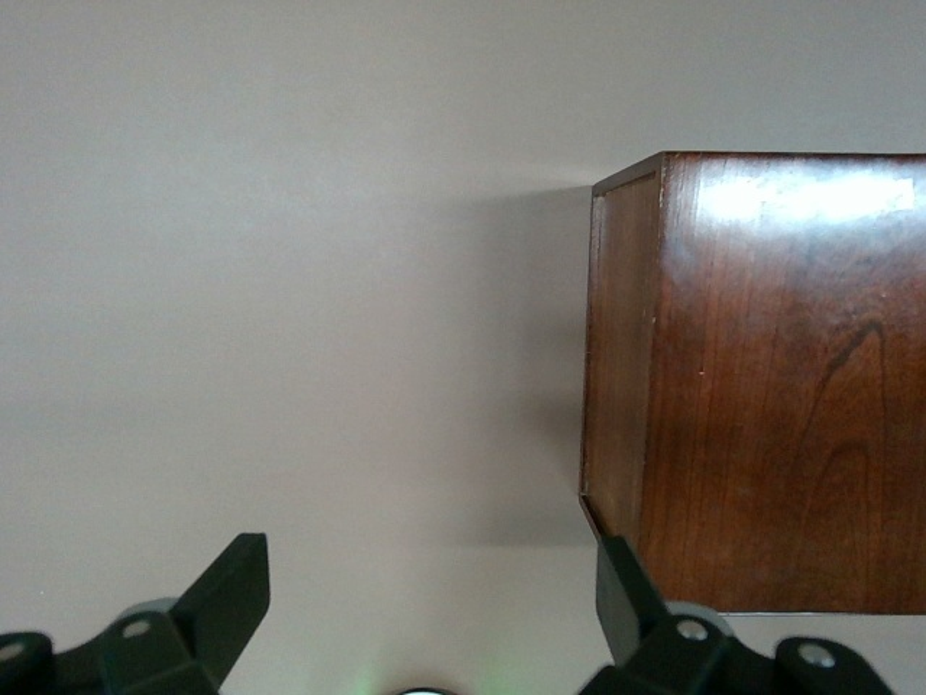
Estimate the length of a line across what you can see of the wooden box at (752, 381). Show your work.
Physical size ≈ 33.9 cm
Edge pixels: (752, 154), (752, 610)
Size in the image = 610 - 154 = 456 px
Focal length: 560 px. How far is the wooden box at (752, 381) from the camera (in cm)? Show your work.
Depth = focal length × physical size / size in the image = 560 × 33.9 / 456 = 41.6 cm
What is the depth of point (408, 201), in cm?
58.3
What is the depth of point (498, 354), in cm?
61.1
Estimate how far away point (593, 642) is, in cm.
67.4
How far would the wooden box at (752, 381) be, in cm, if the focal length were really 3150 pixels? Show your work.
Depth = focal length × physical size / size in the image = 3150 × 33.9 / 456 = 234.2 cm
